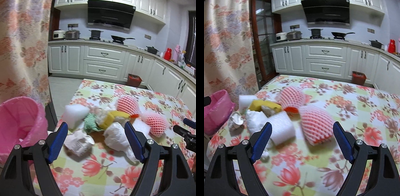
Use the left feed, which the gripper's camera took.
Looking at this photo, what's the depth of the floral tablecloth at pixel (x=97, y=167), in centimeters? 20.0
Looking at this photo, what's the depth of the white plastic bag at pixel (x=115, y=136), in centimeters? 22.2
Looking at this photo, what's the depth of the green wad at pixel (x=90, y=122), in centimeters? 27.9
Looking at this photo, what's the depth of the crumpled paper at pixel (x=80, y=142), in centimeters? 20.9
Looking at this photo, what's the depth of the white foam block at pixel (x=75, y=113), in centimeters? 28.5
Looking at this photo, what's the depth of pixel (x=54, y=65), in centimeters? 171.3
